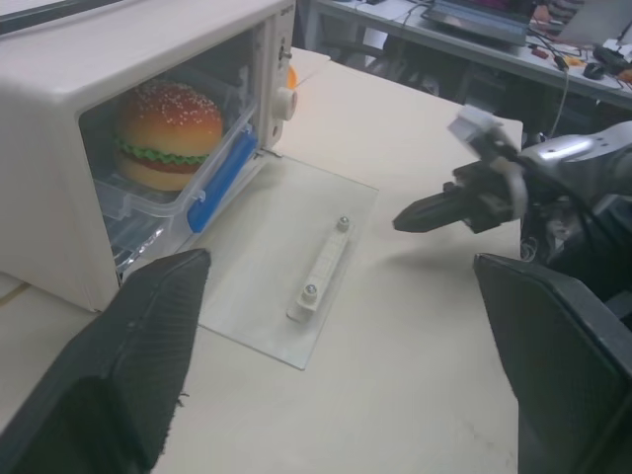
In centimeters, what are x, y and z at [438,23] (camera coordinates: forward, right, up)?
(105.0, 33.6, 58.8)

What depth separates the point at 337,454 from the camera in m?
0.243

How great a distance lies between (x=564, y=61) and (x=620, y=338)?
3.948 feet

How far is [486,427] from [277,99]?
1.103 feet

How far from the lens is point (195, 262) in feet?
0.296

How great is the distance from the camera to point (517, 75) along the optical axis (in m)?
1.046

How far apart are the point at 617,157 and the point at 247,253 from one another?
33.5cm

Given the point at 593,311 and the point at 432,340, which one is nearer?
the point at 593,311

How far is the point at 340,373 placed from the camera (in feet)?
0.921

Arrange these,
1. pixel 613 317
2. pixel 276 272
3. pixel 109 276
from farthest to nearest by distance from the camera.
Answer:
pixel 276 272
pixel 109 276
pixel 613 317

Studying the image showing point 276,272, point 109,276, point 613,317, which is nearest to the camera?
point 613,317

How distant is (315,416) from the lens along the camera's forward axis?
0.258 m

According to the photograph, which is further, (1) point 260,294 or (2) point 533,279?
(1) point 260,294

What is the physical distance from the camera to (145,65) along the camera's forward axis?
0.621 feet

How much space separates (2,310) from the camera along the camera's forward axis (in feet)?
0.903

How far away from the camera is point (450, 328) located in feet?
1.055

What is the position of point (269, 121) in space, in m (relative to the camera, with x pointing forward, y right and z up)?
(0.396, -0.048, 0.119)

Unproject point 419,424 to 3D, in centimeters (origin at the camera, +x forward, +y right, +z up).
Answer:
(26.3, 7.0, -12.7)

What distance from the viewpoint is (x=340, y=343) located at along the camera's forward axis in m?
0.299

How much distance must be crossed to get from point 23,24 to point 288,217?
25.0cm

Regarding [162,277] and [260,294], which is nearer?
[162,277]

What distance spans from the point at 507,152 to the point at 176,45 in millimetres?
283

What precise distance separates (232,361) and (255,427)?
4.8 cm
